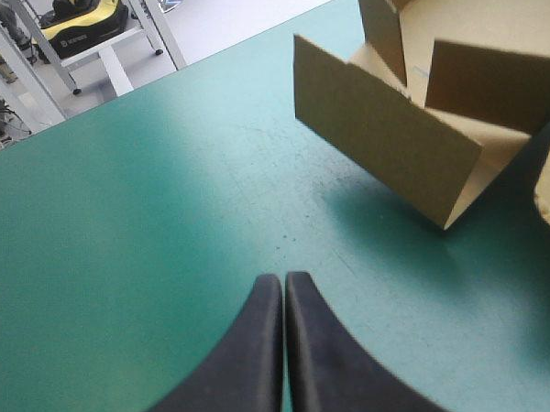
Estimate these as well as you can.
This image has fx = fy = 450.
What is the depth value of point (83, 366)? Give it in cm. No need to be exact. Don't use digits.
thirty-nine centimetres
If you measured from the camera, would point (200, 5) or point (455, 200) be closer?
point (455, 200)
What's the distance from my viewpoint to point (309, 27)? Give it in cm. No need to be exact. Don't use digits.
seventy-one centimetres
